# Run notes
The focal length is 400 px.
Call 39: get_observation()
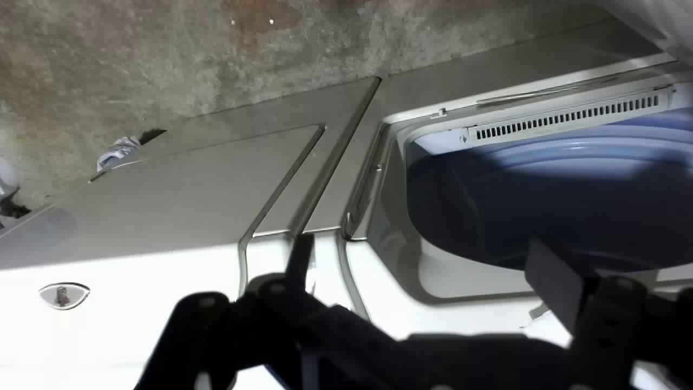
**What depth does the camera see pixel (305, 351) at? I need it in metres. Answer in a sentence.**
Its depth is about 0.096 metres.

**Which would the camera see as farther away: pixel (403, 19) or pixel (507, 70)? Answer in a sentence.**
My answer is pixel (403, 19).

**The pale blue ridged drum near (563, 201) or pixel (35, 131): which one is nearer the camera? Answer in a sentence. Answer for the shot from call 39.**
It looks like the pale blue ridged drum near (563, 201) is nearer.

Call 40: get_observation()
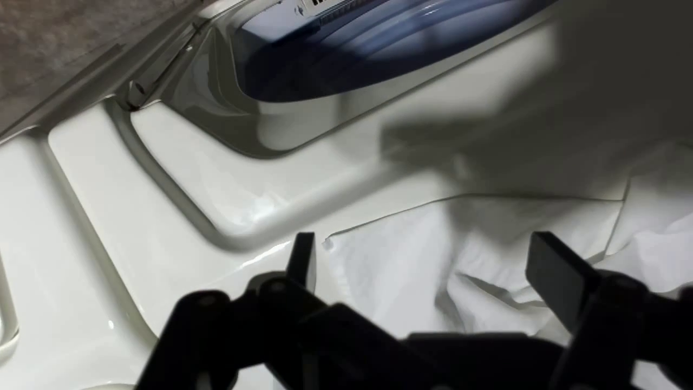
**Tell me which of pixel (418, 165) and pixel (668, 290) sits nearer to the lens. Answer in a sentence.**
Pixel (418, 165) sits closer.

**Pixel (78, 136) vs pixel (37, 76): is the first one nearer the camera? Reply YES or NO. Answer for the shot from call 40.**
YES

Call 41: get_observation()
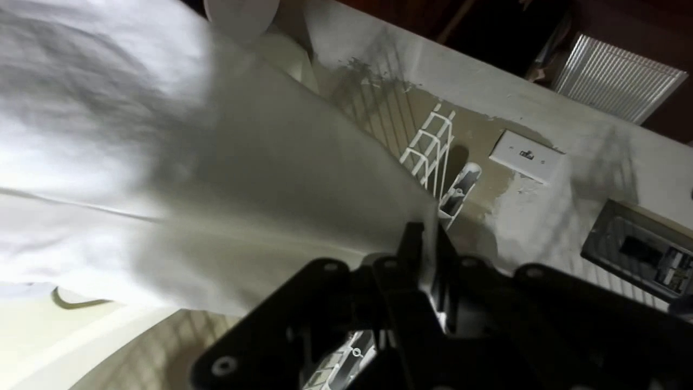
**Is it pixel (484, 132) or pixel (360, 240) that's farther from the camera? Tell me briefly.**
Probably pixel (484, 132).

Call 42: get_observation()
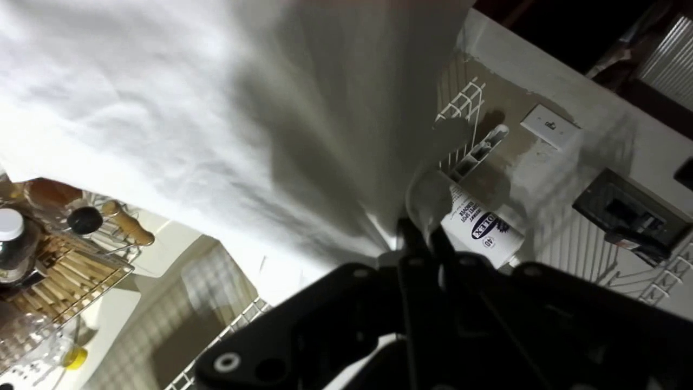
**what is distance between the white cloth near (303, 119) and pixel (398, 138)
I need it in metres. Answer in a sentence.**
I get 0.043 metres.

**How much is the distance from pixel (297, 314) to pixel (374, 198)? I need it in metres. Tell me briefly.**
Approximately 0.085 metres.

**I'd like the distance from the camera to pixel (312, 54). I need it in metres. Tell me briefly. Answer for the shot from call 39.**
Maybe 1.174 metres.

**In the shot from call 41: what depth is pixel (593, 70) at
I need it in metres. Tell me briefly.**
3.988 metres or so.

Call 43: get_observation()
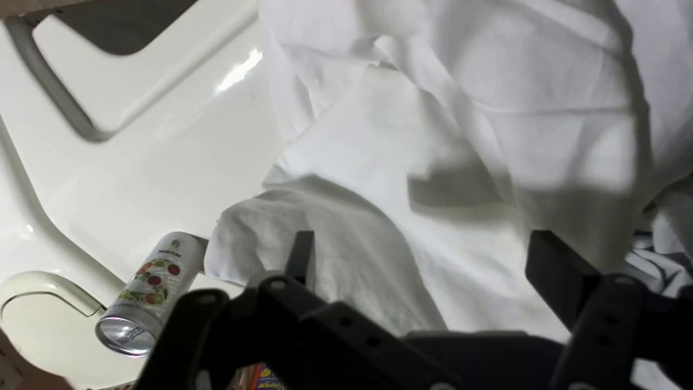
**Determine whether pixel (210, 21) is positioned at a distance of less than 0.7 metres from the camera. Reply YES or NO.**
YES

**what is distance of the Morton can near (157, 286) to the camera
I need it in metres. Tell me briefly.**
0.281 metres.

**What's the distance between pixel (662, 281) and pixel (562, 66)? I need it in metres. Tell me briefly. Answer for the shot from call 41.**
4.519 metres

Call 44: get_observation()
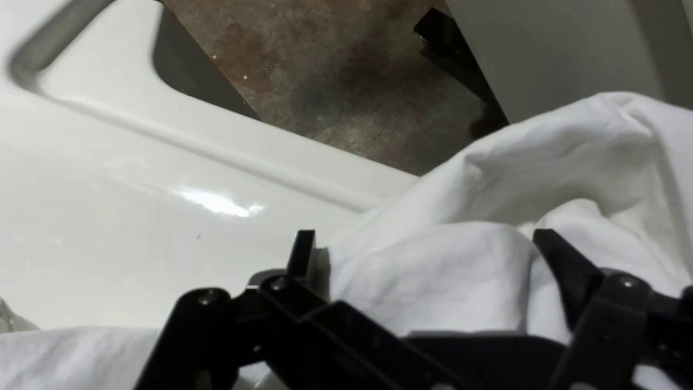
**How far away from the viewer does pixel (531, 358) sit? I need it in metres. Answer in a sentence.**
That's 0.089 metres.

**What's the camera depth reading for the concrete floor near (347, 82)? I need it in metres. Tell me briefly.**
Estimated at 1.169 metres.

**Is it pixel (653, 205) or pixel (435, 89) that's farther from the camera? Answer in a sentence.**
Pixel (435, 89) is the farther one.

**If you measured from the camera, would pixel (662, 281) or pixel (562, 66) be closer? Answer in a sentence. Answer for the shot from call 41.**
Pixel (662, 281) is in front.

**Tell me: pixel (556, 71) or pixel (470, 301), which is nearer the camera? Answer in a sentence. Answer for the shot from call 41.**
Pretty sure it's pixel (470, 301).

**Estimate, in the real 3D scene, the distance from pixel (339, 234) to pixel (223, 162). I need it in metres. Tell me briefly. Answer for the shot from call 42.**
Around 0.060 metres.

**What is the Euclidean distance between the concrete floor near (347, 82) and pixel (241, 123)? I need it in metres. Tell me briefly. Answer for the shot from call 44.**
About 0.986 metres, straight-line.

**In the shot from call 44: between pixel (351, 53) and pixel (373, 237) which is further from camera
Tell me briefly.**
Pixel (351, 53), by depth.

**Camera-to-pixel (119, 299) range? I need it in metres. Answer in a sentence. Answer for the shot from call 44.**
It's 0.170 metres away.

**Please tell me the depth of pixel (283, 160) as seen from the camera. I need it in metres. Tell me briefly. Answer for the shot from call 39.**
Around 0.703 metres.

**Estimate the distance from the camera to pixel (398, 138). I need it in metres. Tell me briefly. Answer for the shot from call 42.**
Roughly 0.181 metres.

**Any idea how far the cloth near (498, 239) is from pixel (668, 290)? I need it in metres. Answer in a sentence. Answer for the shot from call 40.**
It comes to 0.153 metres.

